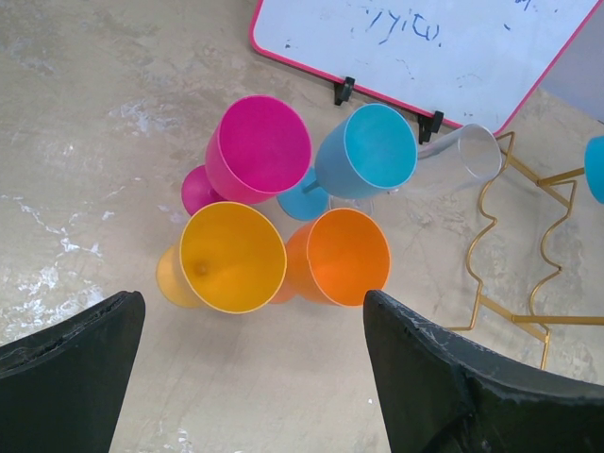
Estimate the camera's range to the surface at <170, 431>. Measure in centimeters. Digits only.

40.5

Checking: how far is the surface at <290, 307> from my camera right now? Measure in centimeters. Digits only.

49.0

How big is the depth gap between the surface at <547, 175> and the surface at <185, 26>? Measure in centimeters. Digits only.

27.0

Depth reading at the surface at <441, 30>? Measure in centimeters. Digits only.

53.7

Is the surface at <461, 186> nearer to the camera than the surface at <491, 302>, or the other way round?

surface at <461, 186>

